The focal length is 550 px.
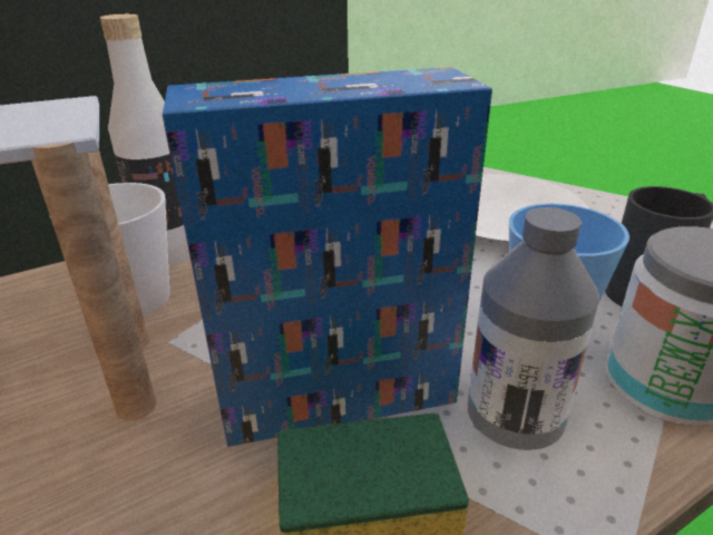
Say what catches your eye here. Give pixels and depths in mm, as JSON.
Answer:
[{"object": "bottle", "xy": [140, 125], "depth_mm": 491}, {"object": "box", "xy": [330, 240], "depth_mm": 302}, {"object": "sponge", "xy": [370, 479], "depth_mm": 302}]

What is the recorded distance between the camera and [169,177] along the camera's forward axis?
52.4 centimetres

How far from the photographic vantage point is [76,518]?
322 mm

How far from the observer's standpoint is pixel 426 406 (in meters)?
0.388

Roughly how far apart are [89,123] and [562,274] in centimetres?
28.1

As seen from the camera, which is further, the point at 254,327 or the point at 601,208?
the point at 601,208

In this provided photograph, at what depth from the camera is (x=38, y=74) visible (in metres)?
0.747

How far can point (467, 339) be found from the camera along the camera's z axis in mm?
456

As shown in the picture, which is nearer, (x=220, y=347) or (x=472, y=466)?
(x=220, y=347)

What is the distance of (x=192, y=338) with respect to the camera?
462 mm

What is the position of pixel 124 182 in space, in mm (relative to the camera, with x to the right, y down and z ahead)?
(-221, -81, 524)

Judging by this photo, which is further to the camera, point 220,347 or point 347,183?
point 220,347

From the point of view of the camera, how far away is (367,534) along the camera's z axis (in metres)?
0.292

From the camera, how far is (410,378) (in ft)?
1.216

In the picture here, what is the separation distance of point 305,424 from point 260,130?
0.660 feet

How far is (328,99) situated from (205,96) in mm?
61

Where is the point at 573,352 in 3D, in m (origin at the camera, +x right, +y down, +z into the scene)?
(0.126, 0.050, 0.320)

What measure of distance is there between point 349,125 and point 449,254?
0.102m
